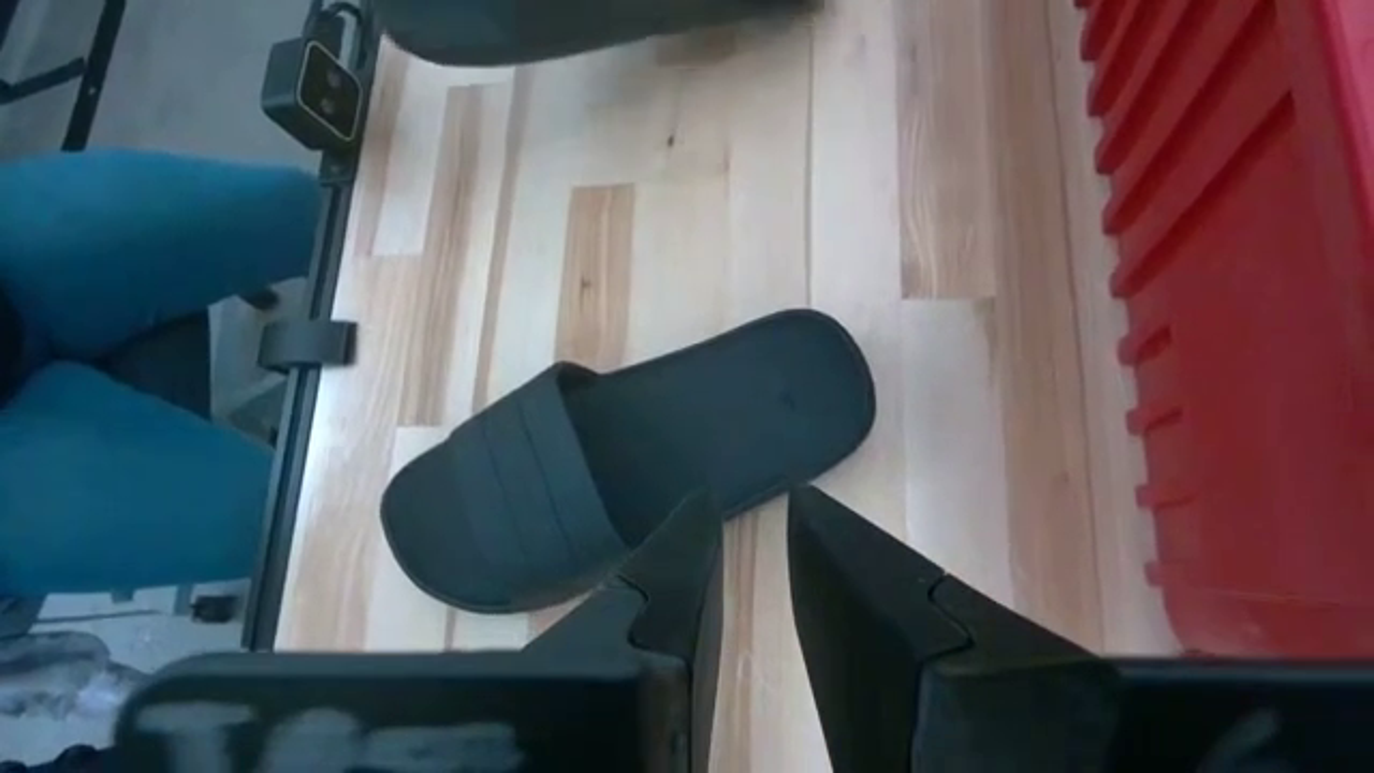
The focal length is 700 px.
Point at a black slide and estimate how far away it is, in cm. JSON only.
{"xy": [527, 503], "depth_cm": 29.2}
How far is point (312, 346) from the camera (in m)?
0.391
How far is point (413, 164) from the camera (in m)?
0.418
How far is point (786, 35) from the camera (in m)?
0.388
